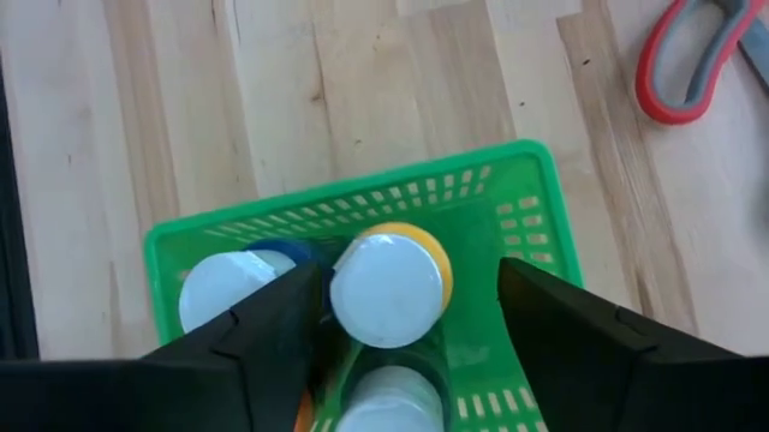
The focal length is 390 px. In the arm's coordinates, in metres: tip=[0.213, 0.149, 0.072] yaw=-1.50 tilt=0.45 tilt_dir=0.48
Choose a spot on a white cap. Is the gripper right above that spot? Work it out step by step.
White cap: pixel (386, 282)
Going straight down, the gripper lands at: (418, 281)
Offset right in the image ~ -0.006 m
Offset up in the image ~ 0.001 m
Image right, in the arm's axes = (cos(yaw), sin(yaw)) = (cos(-1.50), sin(-1.50)) = (0.071, -0.997)
Image up, in the arm's axes = (-sin(yaw), cos(yaw)) = (0.997, 0.071)
Move = offset right * image right + offset up * image up = -0.006 * (0.071, -0.997) + 0.001 * (0.997, 0.071) = (0.001, 0.006) m
Target = tip + move = (0.213, 0.149) + (0.001, 0.006) = (0.214, 0.155) m
Distance to move = sqrt(0.001**2 + 0.006**2) = 0.006 m
Lined up (within 0.02 m)? 0.006 < 0.02, so yes
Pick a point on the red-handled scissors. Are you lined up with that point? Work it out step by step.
Red-handled scissors: pixel (743, 29)
Going straight down, the gripper lands at: (418, 281)
Offset right in the image ~ 0.135 m
Offset up in the image ~ 0.102 m
Image right, in the arm's axes = (cos(yaw), sin(yaw)) = (cos(-1.50), sin(-1.50)) = (0.071, -0.997)
Image up, in the arm's axes = (-sin(yaw), cos(yaw)) = (0.997, 0.071)
Move = offset right * image right + offset up * image up = 0.135 * (0.071, -0.997) + 0.102 * (0.997, 0.071) = (0.111, -0.127) m
Target = tip + move = (0.213, 0.149) + (0.111, -0.127) = (0.324, 0.022) m
Distance to move = sqrt(0.111**2 + (-0.127)**2) = 0.169 m
Lined up (within 0.02 m)? 0.169 >= 0.02, so no
